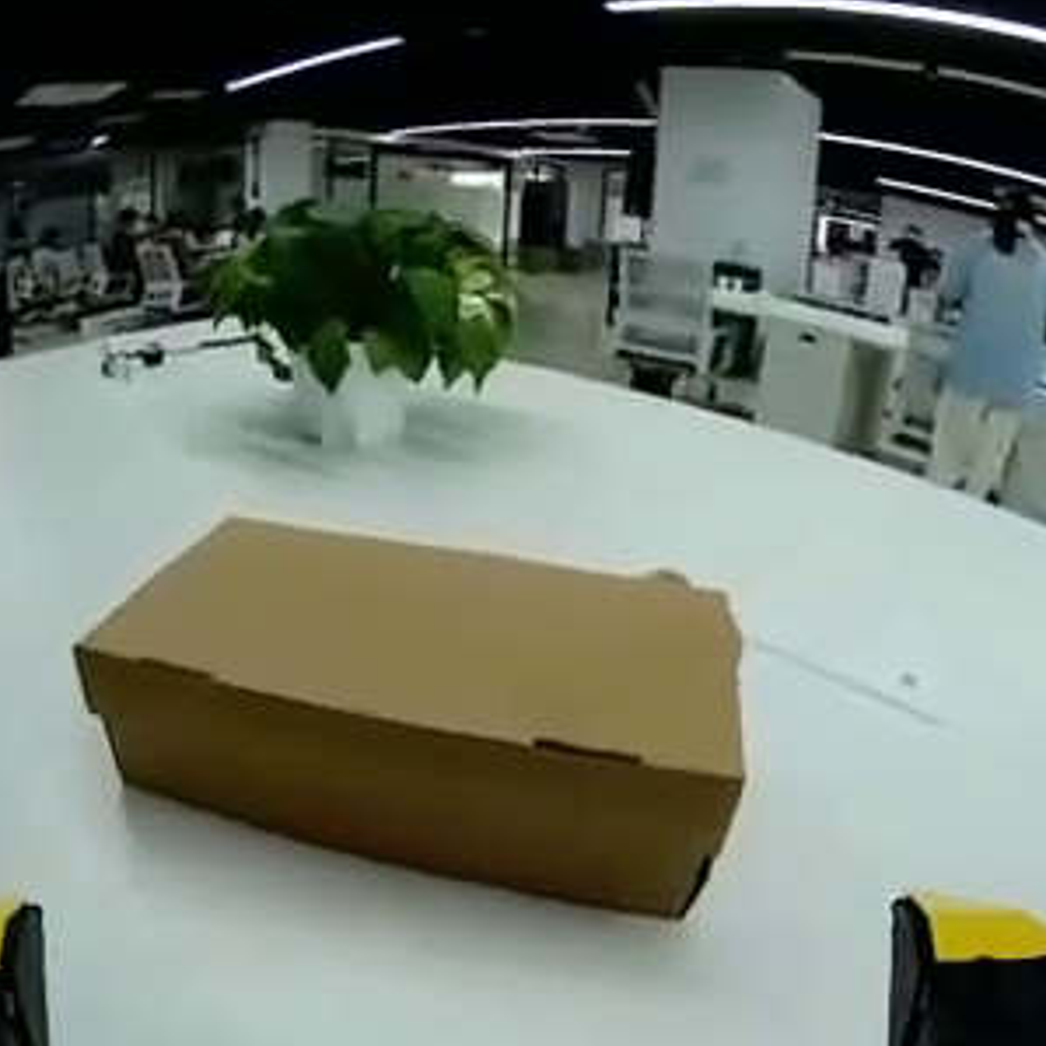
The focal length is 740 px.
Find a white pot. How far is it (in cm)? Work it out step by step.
Location: (358, 418)
Edges: (295, 395), (404, 395)
Size in the image = 404 − 295 = 109 px
Real size ≈ 13.0 cm
Distance = focal length × real size ÷ size in the image = 740 × 13.0 ÷ 109 = 88.3 cm
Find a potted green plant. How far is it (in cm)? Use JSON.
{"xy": [372, 302], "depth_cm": 73.9}
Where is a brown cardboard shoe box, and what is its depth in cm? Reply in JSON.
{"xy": [498, 722], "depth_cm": 27.7}
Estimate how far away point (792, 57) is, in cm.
384.8
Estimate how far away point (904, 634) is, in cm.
52.1
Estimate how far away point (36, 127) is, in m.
4.75
